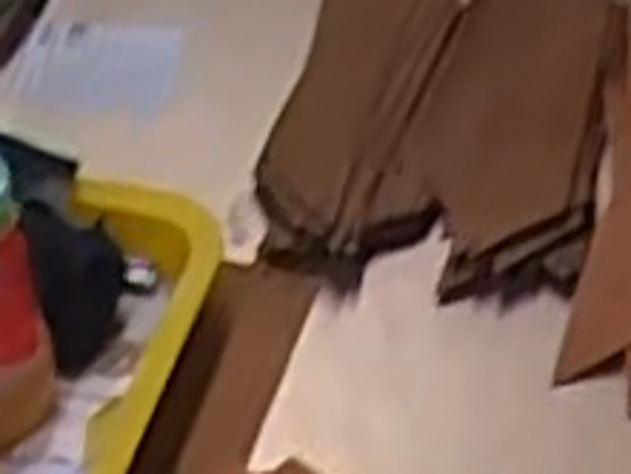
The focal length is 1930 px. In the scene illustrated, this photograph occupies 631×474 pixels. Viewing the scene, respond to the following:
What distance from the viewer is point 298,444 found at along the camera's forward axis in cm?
78.5

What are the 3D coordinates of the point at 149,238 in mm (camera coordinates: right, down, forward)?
(-73, 1, 857)

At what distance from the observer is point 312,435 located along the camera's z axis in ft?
2.604

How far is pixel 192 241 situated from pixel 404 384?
11.1cm

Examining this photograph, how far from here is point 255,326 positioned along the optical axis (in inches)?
34.18

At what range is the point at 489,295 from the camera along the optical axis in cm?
87.9

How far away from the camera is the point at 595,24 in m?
0.983

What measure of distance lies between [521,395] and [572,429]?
0.094 ft

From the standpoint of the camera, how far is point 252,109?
4.402ft

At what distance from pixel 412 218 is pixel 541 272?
0.066 metres

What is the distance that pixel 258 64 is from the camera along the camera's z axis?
1286 mm

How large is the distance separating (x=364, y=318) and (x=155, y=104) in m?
0.263

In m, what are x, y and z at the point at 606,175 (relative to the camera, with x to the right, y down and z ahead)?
(0.140, -0.030, 0.930)

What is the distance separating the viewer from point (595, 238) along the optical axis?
89.0 centimetres

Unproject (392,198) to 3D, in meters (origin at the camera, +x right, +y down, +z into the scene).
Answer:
(0.036, -0.018, 0.906)

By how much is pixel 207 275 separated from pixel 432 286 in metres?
0.107

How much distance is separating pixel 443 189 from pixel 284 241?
0.084m

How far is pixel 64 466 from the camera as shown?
0.769 m
